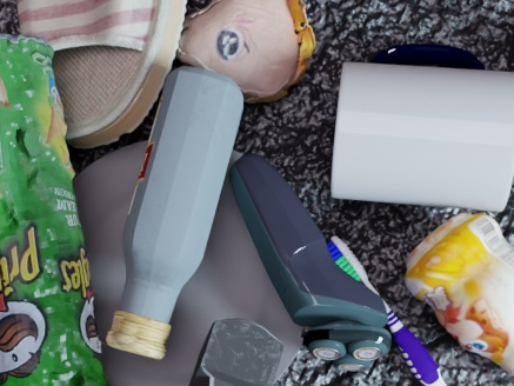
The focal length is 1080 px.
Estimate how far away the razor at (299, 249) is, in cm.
62.4
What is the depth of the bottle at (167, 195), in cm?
62.3
